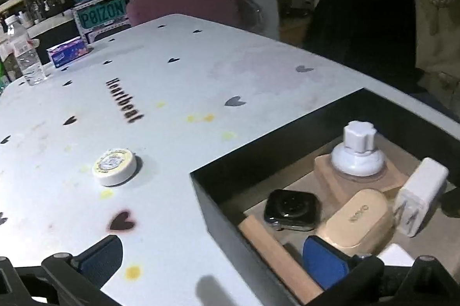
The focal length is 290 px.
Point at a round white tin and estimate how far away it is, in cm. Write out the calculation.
Location: (115, 166)
Opposite edges: (94, 176), (136, 158)
Size in the image = √((136 - 94)² + (176 - 158)²) = 46 px
Real size ≈ 5.1 cm
Distance = focal length · real size / size in the image = 290 · 5.1 / 46 = 32.2 cm
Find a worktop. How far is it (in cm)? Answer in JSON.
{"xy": [174, 74], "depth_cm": 51.0}
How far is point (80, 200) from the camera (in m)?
0.300
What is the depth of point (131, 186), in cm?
30.4
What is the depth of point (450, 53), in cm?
143.0
